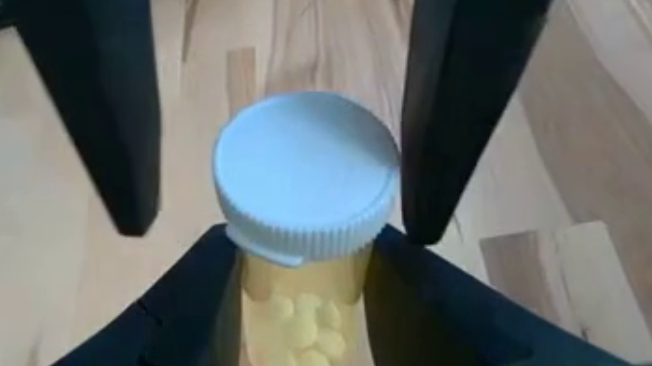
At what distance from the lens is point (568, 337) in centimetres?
7.1

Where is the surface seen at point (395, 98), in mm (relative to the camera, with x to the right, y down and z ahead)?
(31, -40, 288)

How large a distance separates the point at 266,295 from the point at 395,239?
0.023 metres

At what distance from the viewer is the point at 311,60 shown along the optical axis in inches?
12.30

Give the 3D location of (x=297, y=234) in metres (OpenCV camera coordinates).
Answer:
(-0.004, 0.007, 0.082)

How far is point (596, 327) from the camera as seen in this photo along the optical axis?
217 millimetres

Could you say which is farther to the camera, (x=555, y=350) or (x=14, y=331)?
(x=14, y=331)

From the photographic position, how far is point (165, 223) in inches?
10.98

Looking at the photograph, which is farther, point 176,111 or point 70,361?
point 176,111

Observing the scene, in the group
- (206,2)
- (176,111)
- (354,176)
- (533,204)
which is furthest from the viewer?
(206,2)

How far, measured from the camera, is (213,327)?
0.231 ft

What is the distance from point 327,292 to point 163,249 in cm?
18.5

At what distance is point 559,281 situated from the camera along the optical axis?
227 millimetres

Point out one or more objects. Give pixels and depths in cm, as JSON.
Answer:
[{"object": "yellow bottle", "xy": [292, 316], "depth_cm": 10.4}]

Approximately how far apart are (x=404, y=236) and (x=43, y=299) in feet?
0.743

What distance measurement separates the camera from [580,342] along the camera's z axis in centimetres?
6.9

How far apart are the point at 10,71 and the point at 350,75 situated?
22.9cm

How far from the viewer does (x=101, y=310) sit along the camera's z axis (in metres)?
0.260
